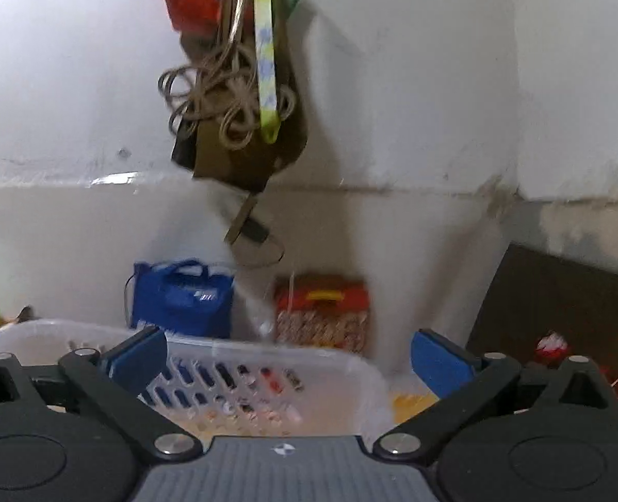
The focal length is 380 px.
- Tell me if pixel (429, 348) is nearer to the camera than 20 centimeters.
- yes
